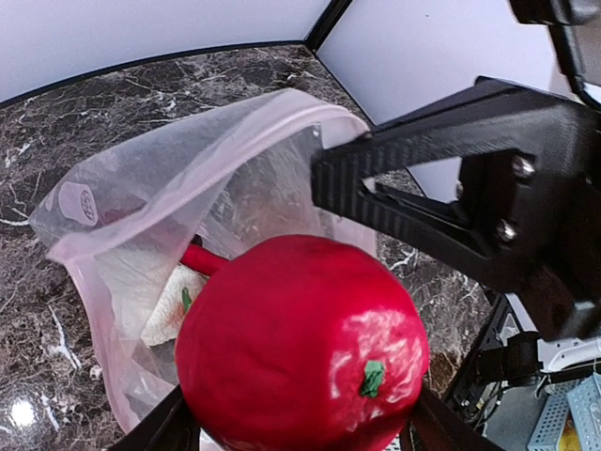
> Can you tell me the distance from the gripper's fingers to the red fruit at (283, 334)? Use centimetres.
The fingertips are 4.0 cm from the red fruit at (283, 334).
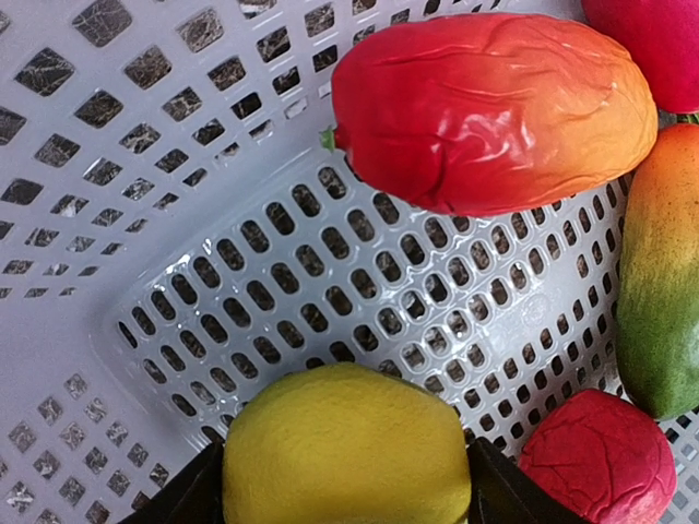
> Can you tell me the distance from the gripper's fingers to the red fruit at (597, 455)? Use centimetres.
The fingertips are 9.6 cm from the red fruit at (597, 455).
